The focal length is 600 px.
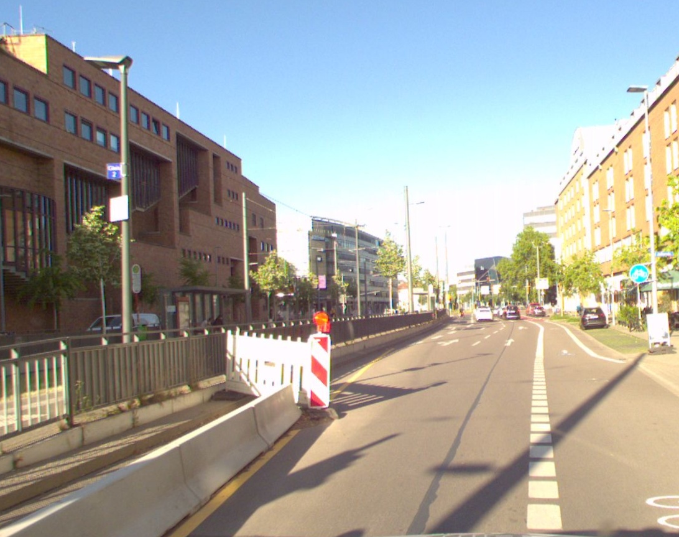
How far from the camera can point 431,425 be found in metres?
7.85

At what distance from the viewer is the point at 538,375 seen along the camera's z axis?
43.5 ft

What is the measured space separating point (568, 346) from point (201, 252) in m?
50.6

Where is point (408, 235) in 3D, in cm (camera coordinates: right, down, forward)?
(511, -220, 4160)

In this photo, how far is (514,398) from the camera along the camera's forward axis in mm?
9914

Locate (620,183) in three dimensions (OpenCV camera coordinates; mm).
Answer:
(29092, -8813, 58099)

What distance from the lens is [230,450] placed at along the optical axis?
605cm

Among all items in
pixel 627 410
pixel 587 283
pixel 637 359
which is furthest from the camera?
pixel 587 283

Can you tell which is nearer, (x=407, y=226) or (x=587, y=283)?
(x=407, y=226)

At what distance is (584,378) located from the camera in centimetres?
1253

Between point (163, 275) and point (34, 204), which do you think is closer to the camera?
point (34, 204)

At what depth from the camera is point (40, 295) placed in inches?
1709

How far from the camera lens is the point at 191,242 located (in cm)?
6698

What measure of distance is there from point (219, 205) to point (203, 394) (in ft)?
217

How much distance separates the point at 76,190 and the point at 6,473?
49047mm

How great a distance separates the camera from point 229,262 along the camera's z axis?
2992 inches

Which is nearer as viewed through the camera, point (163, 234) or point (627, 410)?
point (627, 410)

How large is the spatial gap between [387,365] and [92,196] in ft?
140

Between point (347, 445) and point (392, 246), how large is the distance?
1148 inches

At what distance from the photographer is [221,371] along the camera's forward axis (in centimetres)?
1126

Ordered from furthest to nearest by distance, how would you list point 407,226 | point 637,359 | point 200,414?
point 407,226
point 637,359
point 200,414

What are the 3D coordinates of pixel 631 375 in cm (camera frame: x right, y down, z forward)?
(675, 241, 1271)

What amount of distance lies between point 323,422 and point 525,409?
3037mm
